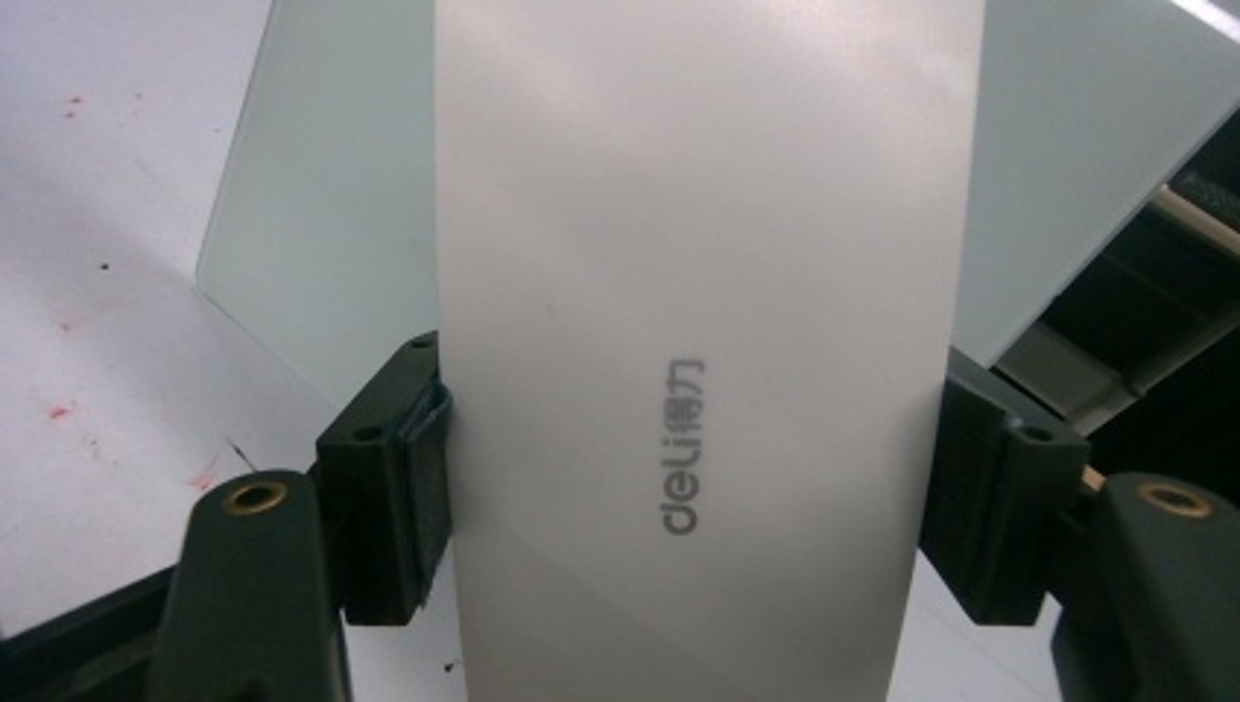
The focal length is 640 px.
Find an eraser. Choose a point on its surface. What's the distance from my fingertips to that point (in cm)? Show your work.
Where the fingertips would meet: at (669, 387), depth ~ 11.2 cm
Eraser: at (685, 293), depth ~ 8.0 cm
Forward = object depth - fingertip depth = 8.0 - 11.2 = -3.2 cm
Right of the fingertips ~ 0.0 cm
Down from the fingertips ~ -1.4 cm
Total distance = sqrt(forward**2 + right**2 + down**2) = sqrt((-3.2)**2 + 0.0**2 + (-1.4)**2) = 3.5 cm
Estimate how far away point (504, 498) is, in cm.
8.8
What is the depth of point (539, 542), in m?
0.089
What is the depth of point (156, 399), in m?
0.192
